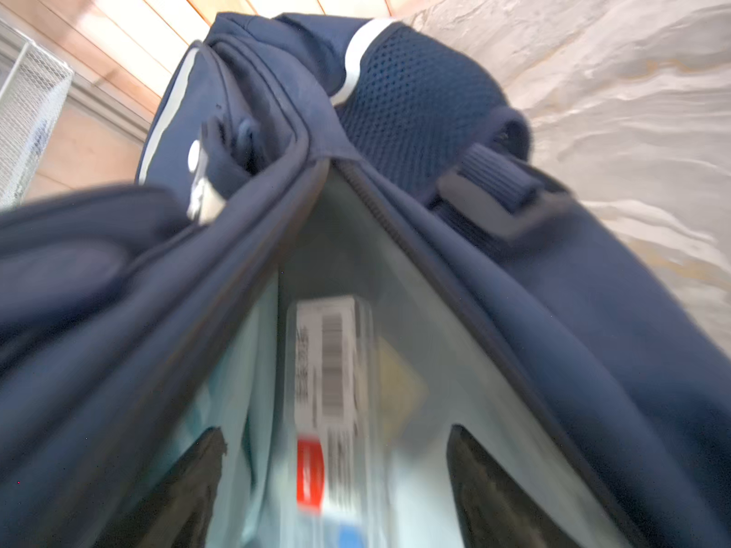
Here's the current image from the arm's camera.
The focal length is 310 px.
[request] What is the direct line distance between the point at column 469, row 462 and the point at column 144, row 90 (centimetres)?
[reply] Best guess: 62.5cm.
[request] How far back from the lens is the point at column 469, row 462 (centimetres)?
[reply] 8.2cm.
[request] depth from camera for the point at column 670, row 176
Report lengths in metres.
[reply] I'd estimate 0.163m.
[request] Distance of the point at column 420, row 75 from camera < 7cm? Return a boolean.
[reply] False
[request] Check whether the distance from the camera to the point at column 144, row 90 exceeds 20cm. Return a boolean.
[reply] True
